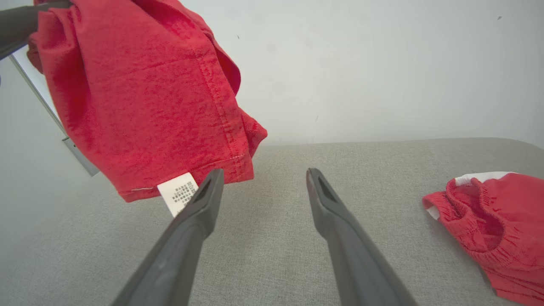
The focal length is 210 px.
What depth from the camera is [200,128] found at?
157 mm

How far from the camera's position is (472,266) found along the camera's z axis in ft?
0.668

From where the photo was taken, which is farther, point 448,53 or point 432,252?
point 448,53

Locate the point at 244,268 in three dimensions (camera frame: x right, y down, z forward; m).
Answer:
(-0.032, 0.141, 0.248)

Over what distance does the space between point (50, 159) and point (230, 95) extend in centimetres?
109.5

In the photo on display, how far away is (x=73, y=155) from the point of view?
2.906ft

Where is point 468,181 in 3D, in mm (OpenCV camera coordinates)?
(241, 36, 243)

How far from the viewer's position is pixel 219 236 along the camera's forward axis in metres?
0.291

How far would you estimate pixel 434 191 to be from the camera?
0.290 meters

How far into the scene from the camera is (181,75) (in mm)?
147

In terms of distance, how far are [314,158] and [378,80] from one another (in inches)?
10.56

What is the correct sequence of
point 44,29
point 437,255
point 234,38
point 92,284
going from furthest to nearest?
1. point 234,38
2. point 92,284
3. point 437,255
4. point 44,29

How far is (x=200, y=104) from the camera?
15.3 centimetres

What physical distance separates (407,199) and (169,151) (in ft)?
1.006

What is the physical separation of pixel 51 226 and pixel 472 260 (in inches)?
27.13

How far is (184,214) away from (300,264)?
0.207 metres

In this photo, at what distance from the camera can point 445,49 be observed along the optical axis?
42.9 cm

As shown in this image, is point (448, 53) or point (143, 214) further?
point (448, 53)

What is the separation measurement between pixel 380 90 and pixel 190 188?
51.7 cm

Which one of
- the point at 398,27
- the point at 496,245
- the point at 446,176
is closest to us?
the point at 496,245

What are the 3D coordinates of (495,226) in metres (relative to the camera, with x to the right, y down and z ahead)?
(0.233, 0.077, 0.201)

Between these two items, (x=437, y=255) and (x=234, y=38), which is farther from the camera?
(x=234, y=38)

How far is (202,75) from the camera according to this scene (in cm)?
15.0
